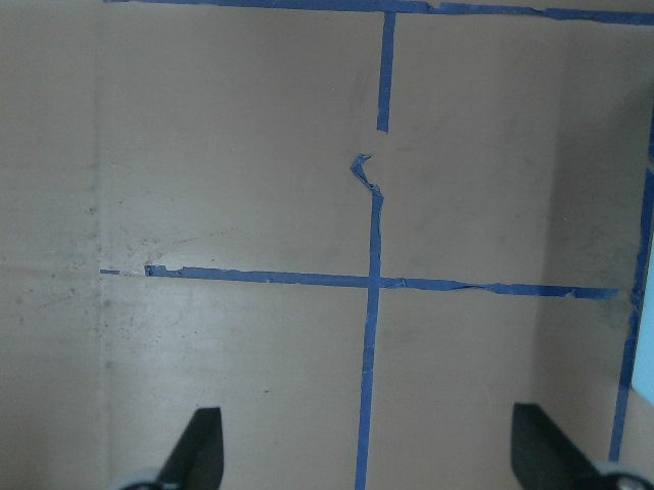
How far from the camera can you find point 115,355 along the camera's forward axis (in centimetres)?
44.4

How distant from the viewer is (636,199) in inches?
16.40

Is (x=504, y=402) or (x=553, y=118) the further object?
(x=504, y=402)

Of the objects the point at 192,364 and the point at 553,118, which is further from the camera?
the point at 192,364

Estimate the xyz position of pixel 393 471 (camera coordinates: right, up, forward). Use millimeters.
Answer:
(58, -220, 453)

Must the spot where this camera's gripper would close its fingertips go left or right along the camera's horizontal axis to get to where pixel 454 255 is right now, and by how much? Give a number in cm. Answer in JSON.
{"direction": "right", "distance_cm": 9.8}

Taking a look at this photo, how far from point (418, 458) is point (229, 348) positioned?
20.9 centimetres

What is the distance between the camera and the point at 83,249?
43.2 cm

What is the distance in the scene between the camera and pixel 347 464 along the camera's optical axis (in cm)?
45.3

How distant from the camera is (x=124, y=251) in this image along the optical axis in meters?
0.431

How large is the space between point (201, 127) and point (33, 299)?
8.93 inches

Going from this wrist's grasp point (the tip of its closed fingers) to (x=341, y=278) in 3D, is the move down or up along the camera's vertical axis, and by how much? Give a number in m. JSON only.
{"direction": "up", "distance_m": 0.027}

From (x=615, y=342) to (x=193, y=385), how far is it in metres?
0.394

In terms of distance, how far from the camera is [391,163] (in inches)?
16.42

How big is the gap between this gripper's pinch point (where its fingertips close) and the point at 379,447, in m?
0.323

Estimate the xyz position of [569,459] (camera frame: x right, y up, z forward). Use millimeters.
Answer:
(56, -52, 112)

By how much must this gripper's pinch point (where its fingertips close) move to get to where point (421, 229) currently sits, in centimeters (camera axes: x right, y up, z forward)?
(6.8, 7.1, 26.4)

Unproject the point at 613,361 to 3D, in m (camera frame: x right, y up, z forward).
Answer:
(0.259, -0.111, 0.436)

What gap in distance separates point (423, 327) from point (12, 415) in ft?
1.324

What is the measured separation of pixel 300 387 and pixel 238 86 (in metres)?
0.280

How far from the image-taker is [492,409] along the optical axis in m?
0.444

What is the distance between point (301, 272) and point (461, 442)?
0.222 m

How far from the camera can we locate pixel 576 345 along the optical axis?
1.425ft

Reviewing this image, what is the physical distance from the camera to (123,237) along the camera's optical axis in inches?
16.91

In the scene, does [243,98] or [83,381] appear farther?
[83,381]
